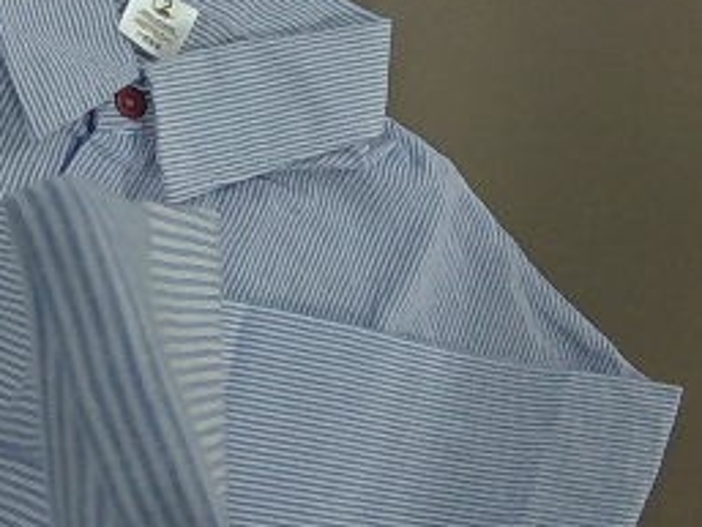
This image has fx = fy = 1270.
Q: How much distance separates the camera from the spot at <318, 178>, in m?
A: approx. 0.492 metres
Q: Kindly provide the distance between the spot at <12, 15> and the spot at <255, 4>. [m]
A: approx. 0.099 metres
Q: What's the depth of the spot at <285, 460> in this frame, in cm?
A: approx. 47.6 centimetres
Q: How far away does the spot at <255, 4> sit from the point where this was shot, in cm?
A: approx. 47.7 centimetres
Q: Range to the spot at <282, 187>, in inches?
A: approx. 19.0 inches
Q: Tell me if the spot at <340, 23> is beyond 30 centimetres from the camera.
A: yes
